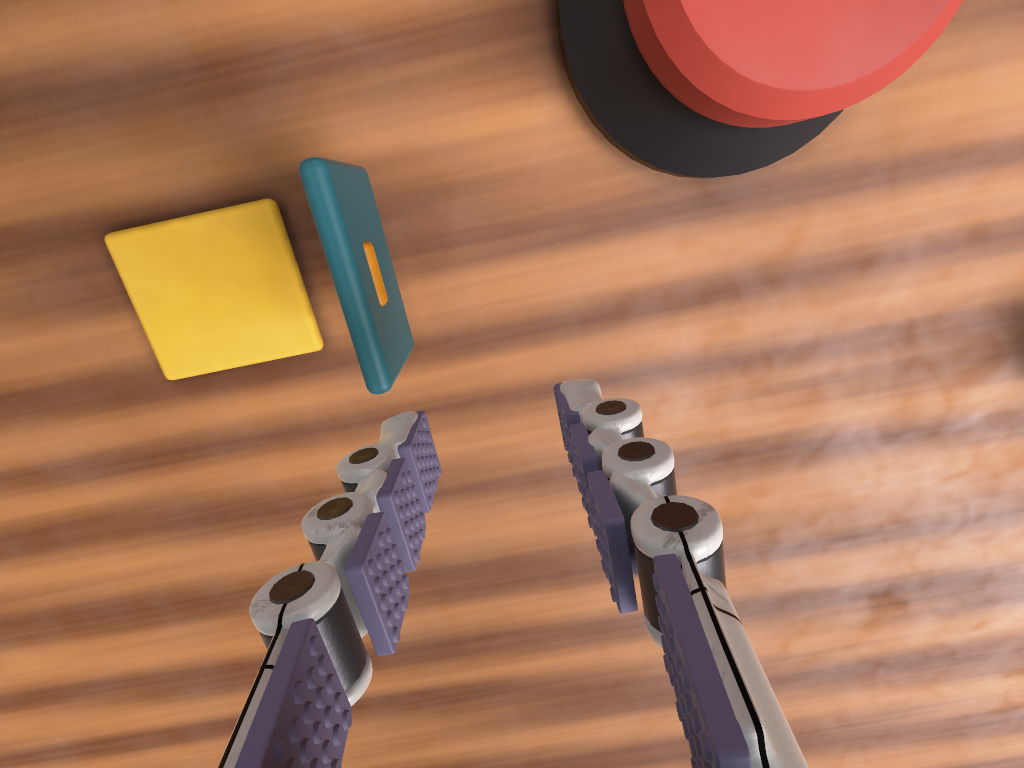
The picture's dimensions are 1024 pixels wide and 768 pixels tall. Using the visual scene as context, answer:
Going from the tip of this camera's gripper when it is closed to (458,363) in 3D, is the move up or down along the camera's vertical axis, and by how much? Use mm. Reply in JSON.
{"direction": "up", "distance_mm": 32}

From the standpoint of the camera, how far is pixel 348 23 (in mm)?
243

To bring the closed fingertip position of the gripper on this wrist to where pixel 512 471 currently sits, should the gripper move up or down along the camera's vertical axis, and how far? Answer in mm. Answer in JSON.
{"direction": "down", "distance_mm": 32}

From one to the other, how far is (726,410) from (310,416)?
0.242 meters

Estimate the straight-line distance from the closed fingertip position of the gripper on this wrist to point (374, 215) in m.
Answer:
0.133

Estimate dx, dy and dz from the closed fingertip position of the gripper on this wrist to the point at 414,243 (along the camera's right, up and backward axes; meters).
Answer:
(-0.046, 0.094, -0.127)

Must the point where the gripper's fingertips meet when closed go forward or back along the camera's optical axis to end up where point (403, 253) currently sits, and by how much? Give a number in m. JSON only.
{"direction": "forward", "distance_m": 0.129}

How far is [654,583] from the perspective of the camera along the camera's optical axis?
0.266 ft

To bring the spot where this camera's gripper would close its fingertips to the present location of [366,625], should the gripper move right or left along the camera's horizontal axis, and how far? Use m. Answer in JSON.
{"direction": "left", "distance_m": 0.023}

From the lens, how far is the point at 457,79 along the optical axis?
251 mm

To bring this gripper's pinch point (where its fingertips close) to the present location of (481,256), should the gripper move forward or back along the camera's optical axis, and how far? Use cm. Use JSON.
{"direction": "forward", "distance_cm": 13.0}

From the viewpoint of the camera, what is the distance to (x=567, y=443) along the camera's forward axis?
5.73 inches

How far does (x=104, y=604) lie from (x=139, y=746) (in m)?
0.130

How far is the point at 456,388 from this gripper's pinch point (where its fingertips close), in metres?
0.158

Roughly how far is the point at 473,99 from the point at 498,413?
0.534 ft

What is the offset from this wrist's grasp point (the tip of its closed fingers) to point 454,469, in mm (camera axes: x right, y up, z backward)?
(-30, -31, -172)

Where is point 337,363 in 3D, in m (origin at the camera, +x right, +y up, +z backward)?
(-0.097, 0.011, -0.296)

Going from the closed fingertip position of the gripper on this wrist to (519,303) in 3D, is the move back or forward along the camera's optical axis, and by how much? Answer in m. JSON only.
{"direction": "forward", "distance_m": 0.139}

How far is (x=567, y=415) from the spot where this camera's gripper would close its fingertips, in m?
0.024

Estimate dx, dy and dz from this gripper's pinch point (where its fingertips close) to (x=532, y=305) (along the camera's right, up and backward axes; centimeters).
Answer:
(1.6, 6.3, -14.0)
